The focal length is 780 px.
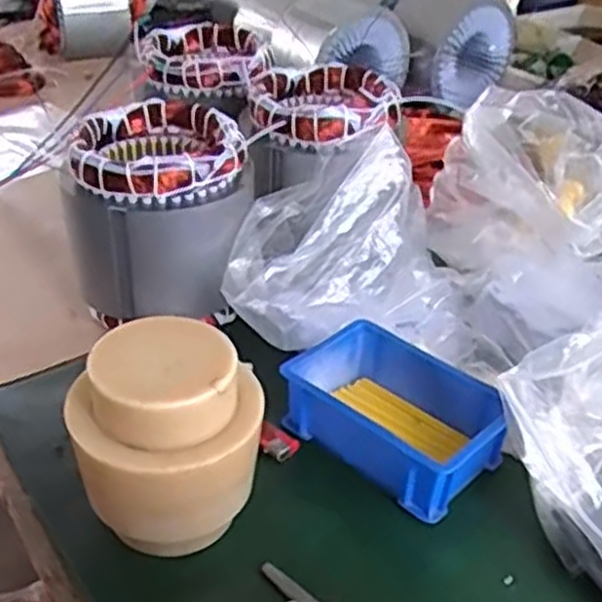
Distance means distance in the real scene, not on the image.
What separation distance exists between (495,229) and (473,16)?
518mm

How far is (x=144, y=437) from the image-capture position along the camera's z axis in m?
0.41

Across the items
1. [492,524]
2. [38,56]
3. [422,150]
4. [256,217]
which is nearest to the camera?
[492,524]

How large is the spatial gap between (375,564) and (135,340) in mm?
256

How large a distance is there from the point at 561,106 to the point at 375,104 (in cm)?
16.8

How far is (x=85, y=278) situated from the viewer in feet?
2.21

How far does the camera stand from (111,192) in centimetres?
59.8

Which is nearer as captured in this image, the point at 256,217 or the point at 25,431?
the point at 25,431

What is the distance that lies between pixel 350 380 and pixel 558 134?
1.038ft

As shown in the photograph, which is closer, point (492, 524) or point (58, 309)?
point (492, 524)

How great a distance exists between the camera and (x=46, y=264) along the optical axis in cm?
77.5

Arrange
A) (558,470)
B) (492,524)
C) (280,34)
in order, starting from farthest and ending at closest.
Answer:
1. (280,34)
2. (492,524)
3. (558,470)

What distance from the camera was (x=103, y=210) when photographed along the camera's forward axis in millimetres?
621

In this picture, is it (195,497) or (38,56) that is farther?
(38,56)

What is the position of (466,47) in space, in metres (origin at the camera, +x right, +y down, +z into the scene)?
(0.225, -0.345, 1.129)

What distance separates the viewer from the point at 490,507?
0.55 meters

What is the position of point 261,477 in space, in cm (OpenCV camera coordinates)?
(-2.9, 13.0, 56.4)

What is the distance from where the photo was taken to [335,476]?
56.8 cm

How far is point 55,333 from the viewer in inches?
26.03

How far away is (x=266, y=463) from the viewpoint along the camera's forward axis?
0.56m

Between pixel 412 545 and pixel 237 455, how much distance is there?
7.70 inches

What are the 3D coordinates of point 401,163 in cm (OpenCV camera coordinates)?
(7.7, -10.5, 62.4)

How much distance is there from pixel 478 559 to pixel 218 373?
25.2cm
